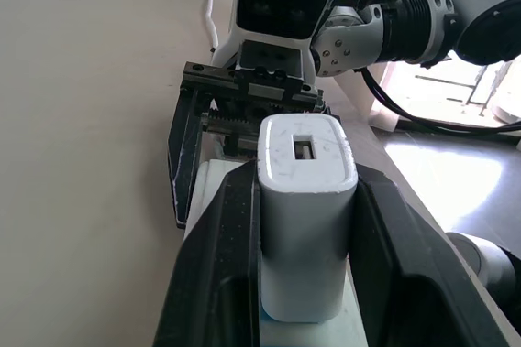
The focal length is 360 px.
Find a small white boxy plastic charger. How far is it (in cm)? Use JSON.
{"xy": [306, 200], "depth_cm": 7.9}
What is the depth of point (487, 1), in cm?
26.8
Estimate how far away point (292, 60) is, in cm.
19.4
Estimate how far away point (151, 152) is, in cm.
21.2
